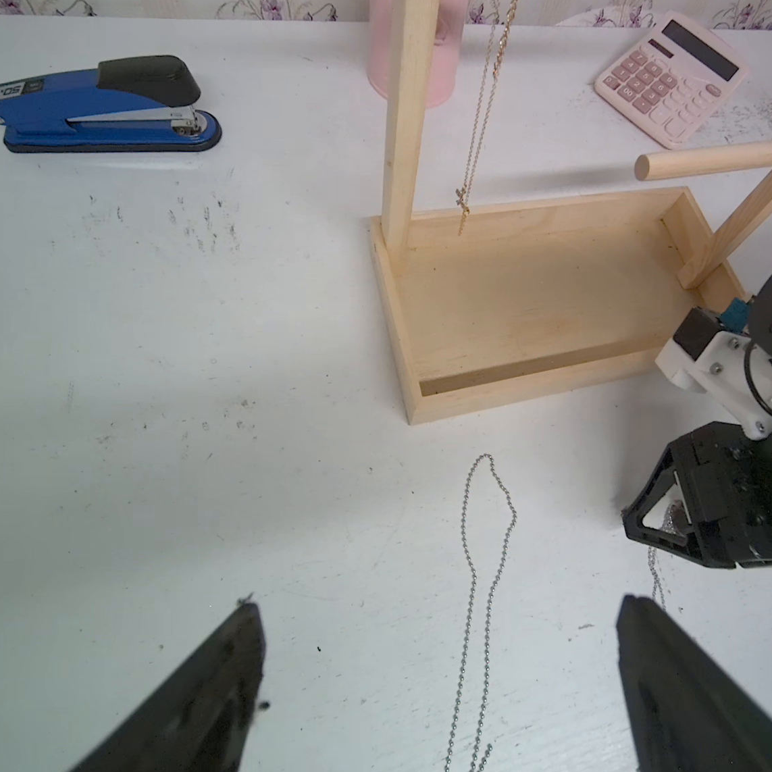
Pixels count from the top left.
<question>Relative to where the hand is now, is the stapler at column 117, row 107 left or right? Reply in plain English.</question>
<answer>In this image, the stapler at column 117, row 107 sits on the gripper's left.</answer>
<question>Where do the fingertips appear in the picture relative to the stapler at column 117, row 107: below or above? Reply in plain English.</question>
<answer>The fingertips appear below the stapler at column 117, row 107 in the picture.</answer>
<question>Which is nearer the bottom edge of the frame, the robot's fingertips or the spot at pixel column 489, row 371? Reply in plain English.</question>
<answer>The robot's fingertips are closer to the bottom edge than the spot at pixel column 489, row 371.</answer>
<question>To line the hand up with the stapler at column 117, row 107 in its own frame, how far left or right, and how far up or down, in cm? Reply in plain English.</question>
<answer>Aligning the claw with the stapler at column 117, row 107 in gripper coordinates takes 25.4 cm left and 9.6 cm up.</answer>
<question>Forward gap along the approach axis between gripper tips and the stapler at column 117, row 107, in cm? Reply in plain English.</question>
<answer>The approach depth from the fingertips to the stapler at column 117, row 107 is about 33.2 cm.</answer>
